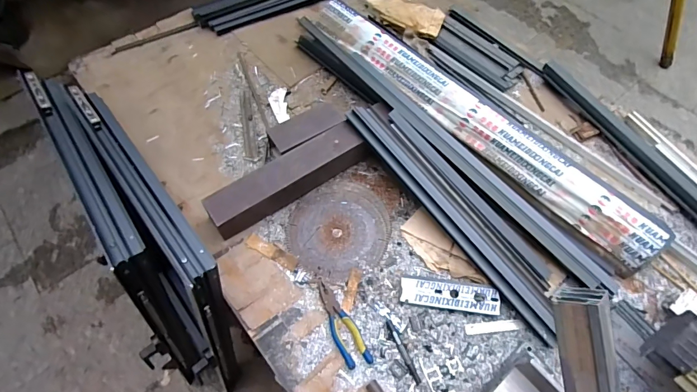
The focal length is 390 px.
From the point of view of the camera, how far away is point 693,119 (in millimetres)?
1999

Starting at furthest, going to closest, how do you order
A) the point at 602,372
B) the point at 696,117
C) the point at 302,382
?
the point at 696,117, the point at 302,382, the point at 602,372

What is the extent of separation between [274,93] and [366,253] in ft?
1.790

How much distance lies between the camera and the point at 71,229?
5.354 feet

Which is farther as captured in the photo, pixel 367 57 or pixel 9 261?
pixel 9 261

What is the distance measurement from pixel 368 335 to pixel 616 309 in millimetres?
500

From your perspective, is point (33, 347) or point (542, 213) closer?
point (542, 213)

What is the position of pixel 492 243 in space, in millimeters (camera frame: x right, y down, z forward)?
(319, 105, 862)

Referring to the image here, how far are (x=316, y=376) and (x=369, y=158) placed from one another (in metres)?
0.548

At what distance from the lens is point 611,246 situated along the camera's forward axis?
832mm

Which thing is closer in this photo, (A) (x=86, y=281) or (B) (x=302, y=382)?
(B) (x=302, y=382)

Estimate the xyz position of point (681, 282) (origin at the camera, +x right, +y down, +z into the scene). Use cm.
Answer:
(71.7, 18.6, 83.8)

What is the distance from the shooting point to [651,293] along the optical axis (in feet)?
2.740

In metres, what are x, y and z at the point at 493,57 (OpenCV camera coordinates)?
(0.438, -0.418, 1.178)

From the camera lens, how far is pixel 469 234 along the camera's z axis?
858mm

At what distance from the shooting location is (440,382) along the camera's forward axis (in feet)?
2.487

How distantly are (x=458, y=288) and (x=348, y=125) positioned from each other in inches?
18.36

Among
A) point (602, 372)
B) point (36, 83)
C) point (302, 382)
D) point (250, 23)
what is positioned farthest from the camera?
point (250, 23)

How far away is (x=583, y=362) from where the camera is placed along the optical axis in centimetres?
24.6

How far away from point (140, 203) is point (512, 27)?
2317 mm

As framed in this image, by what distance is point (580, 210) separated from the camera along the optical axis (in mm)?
855

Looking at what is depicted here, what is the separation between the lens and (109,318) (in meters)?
1.453

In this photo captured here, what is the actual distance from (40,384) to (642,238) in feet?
5.951
